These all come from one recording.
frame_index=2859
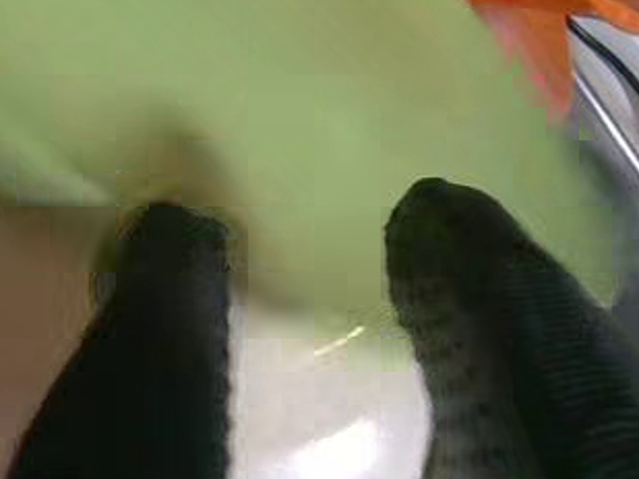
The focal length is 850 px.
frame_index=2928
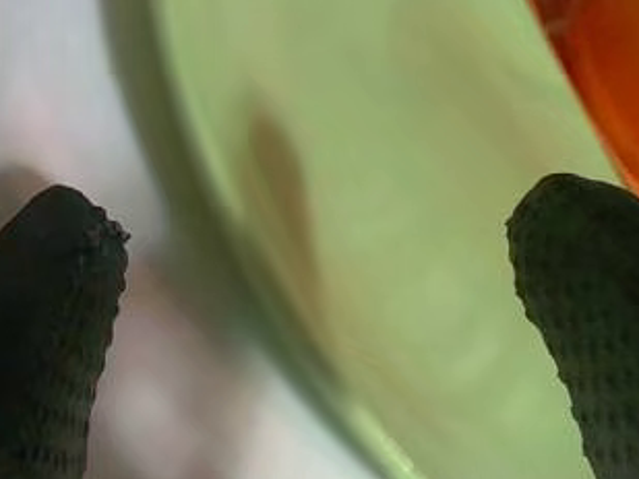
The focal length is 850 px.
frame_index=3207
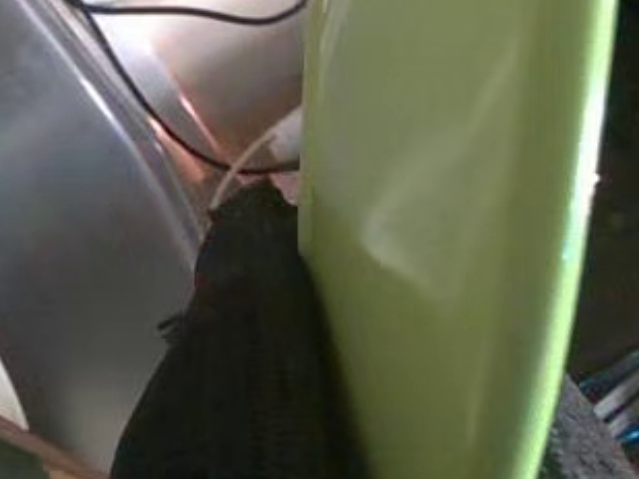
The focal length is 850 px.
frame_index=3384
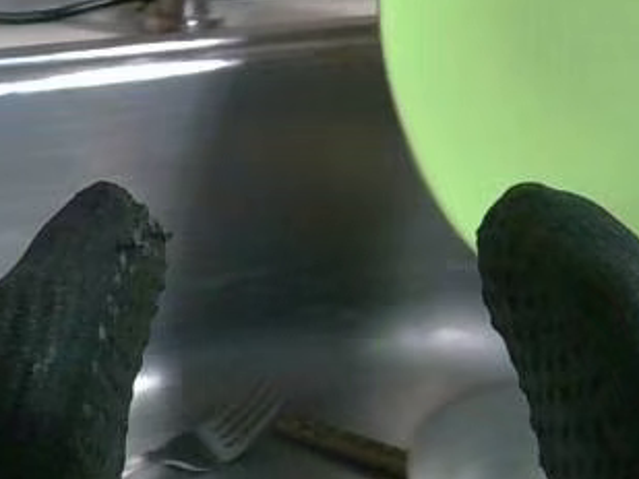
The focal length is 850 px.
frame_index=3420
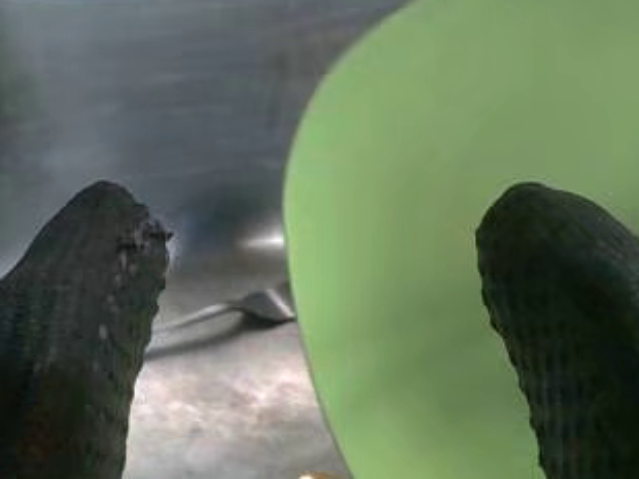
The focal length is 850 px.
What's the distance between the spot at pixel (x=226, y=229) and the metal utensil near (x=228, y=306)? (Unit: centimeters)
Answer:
About 4.6 cm.
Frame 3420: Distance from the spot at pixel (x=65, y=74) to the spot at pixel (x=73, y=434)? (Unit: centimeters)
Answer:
About 36.5 cm.
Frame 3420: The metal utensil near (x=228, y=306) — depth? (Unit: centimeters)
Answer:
About 45.8 cm.
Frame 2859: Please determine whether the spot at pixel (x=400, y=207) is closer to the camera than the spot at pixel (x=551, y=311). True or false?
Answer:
False.
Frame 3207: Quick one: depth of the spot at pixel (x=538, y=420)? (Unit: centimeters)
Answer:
About 6.0 cm.
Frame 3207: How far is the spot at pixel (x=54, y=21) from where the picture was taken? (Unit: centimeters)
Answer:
About 54.0 cm.
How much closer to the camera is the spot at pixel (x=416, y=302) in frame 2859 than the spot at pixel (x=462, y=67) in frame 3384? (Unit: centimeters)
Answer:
15.4 cm.
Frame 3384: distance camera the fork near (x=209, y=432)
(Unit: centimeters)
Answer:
About 41.6 cm.
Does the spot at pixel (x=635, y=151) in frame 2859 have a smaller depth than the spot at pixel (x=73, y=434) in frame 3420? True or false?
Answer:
False.
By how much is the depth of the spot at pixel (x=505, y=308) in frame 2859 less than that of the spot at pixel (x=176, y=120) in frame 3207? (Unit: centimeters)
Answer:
70.8 cm.
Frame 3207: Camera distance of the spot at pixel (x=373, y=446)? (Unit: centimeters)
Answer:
About 6.6 cm.
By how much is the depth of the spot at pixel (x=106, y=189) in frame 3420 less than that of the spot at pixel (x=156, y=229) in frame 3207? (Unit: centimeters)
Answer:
49.8 cm.
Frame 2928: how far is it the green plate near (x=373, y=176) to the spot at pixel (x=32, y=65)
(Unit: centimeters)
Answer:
About 8.2 cm.
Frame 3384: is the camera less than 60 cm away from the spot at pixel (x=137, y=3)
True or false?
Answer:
True.
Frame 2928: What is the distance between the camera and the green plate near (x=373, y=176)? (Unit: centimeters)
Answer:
About 19.2 cm.
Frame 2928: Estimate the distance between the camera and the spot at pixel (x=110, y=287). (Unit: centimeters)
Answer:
About 9.5 cm.
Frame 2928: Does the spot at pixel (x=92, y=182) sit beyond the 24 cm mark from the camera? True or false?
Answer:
False.
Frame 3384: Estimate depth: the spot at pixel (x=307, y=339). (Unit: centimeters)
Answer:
About 46.0 cm.
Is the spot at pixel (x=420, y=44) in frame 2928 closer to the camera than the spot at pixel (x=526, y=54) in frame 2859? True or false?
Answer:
True.
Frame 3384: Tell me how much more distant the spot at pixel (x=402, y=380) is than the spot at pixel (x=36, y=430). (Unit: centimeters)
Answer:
About 39.3 cm.
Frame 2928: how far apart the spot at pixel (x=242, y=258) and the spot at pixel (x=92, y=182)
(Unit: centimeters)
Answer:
About 2.9 cm.
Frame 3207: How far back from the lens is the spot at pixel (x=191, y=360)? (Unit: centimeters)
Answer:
About 6.9 cm.
